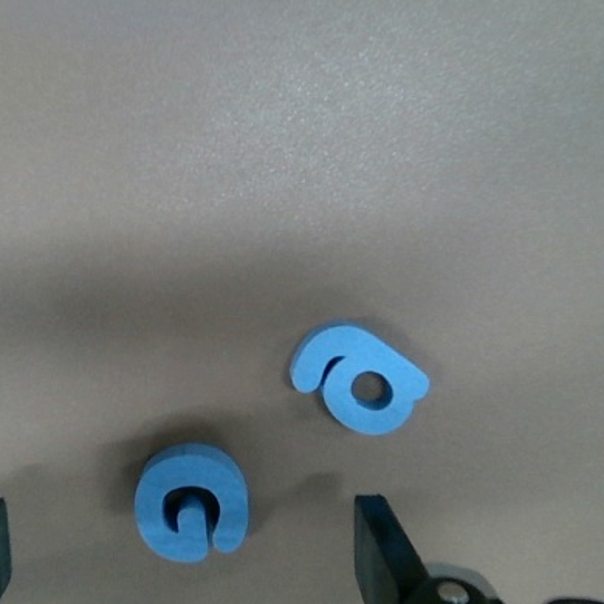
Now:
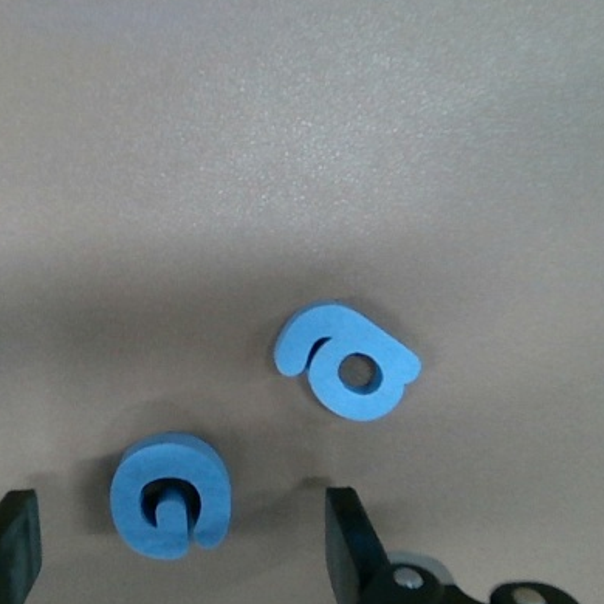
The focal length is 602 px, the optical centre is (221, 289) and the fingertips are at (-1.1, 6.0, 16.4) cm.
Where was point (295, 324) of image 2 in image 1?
[310, 344]
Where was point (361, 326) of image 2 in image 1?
[373, 345]
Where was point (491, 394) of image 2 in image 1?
[496, 409]
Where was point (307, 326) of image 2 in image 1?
[322, 345]
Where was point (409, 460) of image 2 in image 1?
[417, 471]
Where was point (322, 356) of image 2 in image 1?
[336, 374]
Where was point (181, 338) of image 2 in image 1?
[196, 350]
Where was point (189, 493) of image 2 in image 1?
[209, 500]
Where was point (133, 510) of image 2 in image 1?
[156, 516]
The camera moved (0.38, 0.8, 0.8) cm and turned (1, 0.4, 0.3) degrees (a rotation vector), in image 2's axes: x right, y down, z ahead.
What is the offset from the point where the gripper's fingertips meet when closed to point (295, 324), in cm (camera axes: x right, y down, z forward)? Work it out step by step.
Same point in image 1: (310, 344)
Lens distortion: small
Without the rotation = (310, 344) rotated by (-1, -0.4, -0.3) degrees = (306, 354)
Parallax in y = 354 - 324 = 30 px
Pixels from centre = 354 - 289 = 65 px
Depth = (focal length * move down - pixels from centre * move ahead) / parallax = (602 * 0.8 - 65 * 0.8) / 30 = (481.6 - 52) / 30 = 429.6 / 30 = 14.3 cm
Right of the camera = (x - centre x) * depth / focal length = (295 - 221) * 14.3 / 602 = 1.8 cm
Down from the camera = (y - centre y) * depth / focal length = (324 - 289) * 14.3 / 602 = 0.8 cm
Offset = (right, down, depth) - fingertips = (1.8, 0.8, 14.3) - (-1.1, 6.0, 16.4) = (2.9, -5.2, -2.1) cm
Is that point where the fingertips would close? no
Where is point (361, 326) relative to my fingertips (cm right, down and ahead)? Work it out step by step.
Same point in image 1: (373, 345)
Lens distortion: small
Without the rotation = (373, 345) rotated by (-1, -0.4, -0.3) degrees = (369, 355)
Parallax in y = 355 - 326 = 29 px
Pixels from centre = 355 - 289 = 66 px
Depth = (focal length * move down - pixels from centre * move ahead) / parallax = (602 * 0.8 - 66 * 0.8) / 29 = (481.6 - 52.8) / 29 = 428.8 / 29 = 14.8 cm
Right of the camera = (x - centre x) * depth / focal length = (361 - 221) * 14.8 / 602 = 3.4 cm
Down from the camera = (y - centre y) * depth / focal length = (326 - 289) * 14.8 / 602 = 0.9 cm
Offset = (right, down, depth) - fingertips = (3.4, 0.9, 14.8) - (-1.1, 6.0, 16.4) = (4.5, -5.1, -1.6) cm
Is that point where the fingertips would close? no
